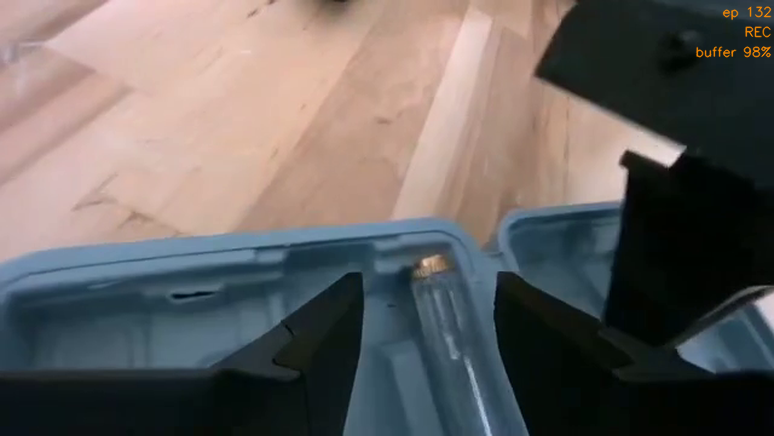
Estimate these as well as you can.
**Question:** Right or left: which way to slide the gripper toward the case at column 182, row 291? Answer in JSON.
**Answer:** {"result": "left"}

